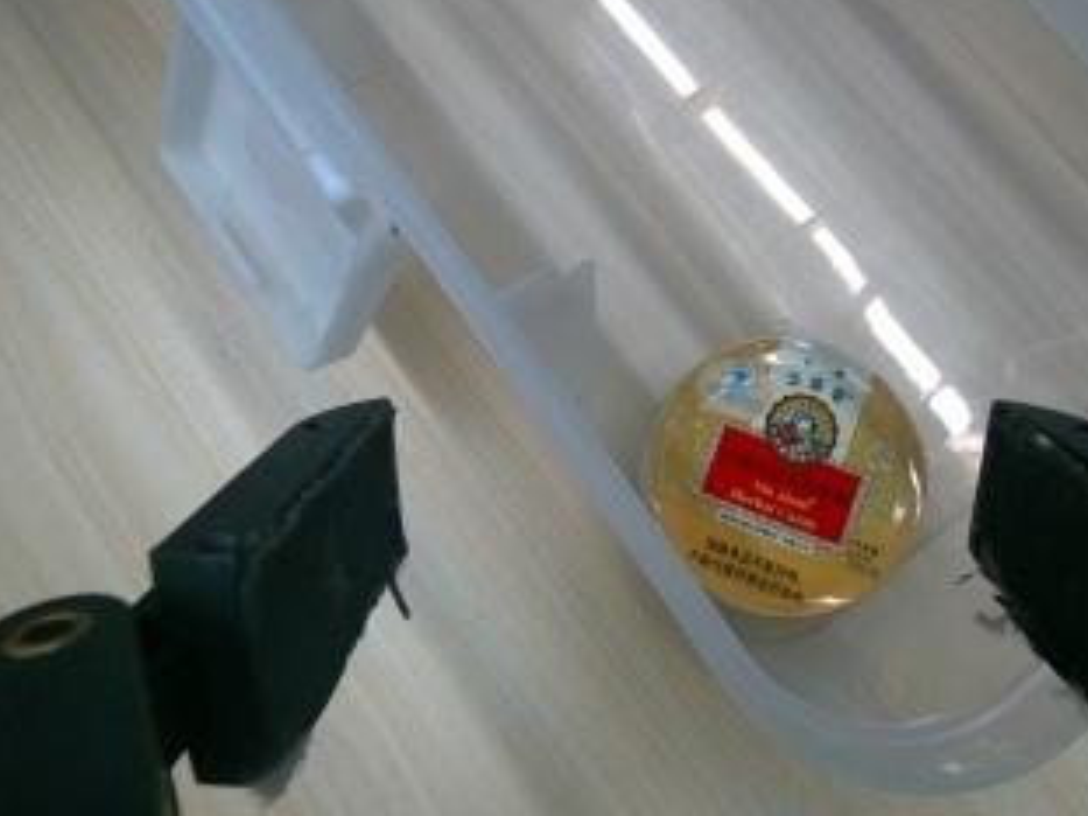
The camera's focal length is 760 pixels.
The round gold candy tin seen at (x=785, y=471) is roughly 0.067 m across.
